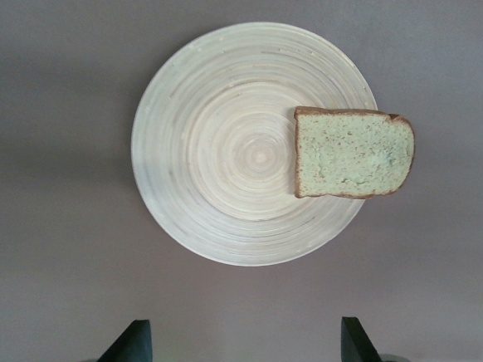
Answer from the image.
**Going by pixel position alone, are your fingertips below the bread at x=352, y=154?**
Yes.

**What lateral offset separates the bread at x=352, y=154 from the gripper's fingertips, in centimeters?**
About 11.2 centimeters to the right.

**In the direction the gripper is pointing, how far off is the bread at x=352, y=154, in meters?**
About 0.235 meters.

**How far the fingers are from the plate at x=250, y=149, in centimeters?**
That's about 27.7 centimeters.

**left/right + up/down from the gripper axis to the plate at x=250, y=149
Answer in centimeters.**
You'd move 1.3 centimeters to the left and 10.7 centimeters up.

